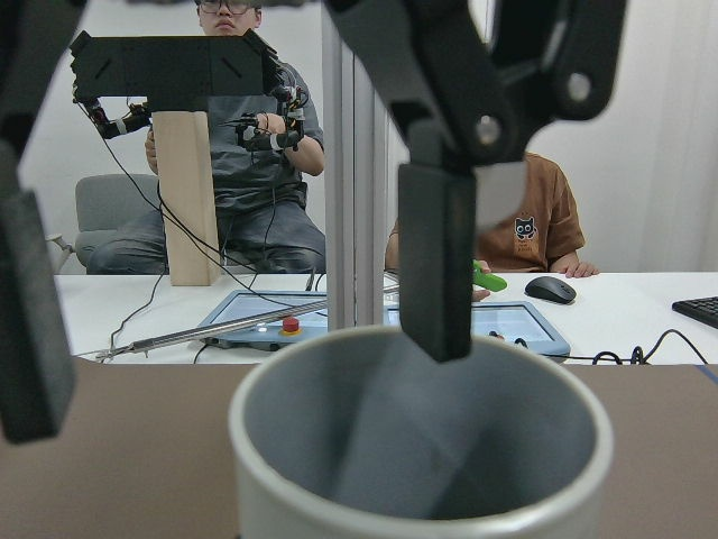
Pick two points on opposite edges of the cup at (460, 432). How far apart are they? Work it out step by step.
Real size ~ 8.1 cm
Opposite edges: (230, 432), (611, 432)
Size in the image = 611 - 230 = 381 px
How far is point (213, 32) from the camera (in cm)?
151.6
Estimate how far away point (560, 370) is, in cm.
13.2
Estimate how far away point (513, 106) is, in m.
0.093
